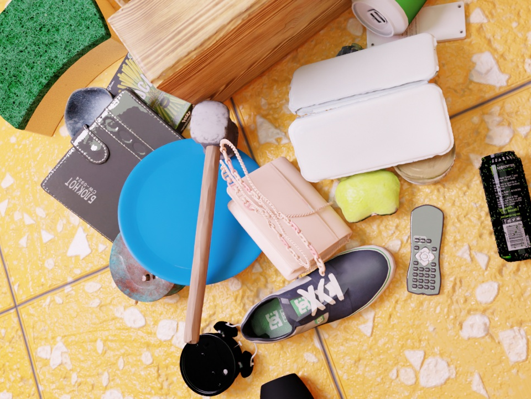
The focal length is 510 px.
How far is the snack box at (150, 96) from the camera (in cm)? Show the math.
Edges: (116, 70), (186, 127)
Actual size ~ 14.5 cm
Size in the image = sqrt((186 - 116)**2 + (127 - 70)**2) = 90 px
Depth = focal length * actual size / size in the image = 510 * 14.5 / 90 = 82.2 cm
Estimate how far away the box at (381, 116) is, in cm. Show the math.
Edges: (287, 130), (444, 96)
Actual size ~ 21.1 cm
Size in the image = sqrt((444 - 287)**2 + (130 - 96)**2) = 161 px
Depth = focal length * actual size / size in the image = 510 * 21.1 / 161 = 66.8 cm
